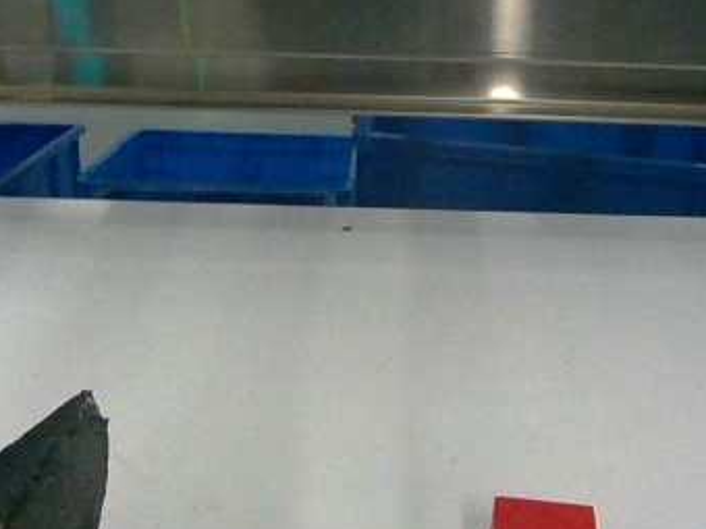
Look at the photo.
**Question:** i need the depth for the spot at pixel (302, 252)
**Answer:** 50.4 centimeters.

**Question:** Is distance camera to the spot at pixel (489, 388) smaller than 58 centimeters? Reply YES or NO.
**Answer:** YES.

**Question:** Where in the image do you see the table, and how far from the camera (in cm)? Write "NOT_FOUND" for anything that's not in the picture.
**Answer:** (316, 330), 43.8 centimeters

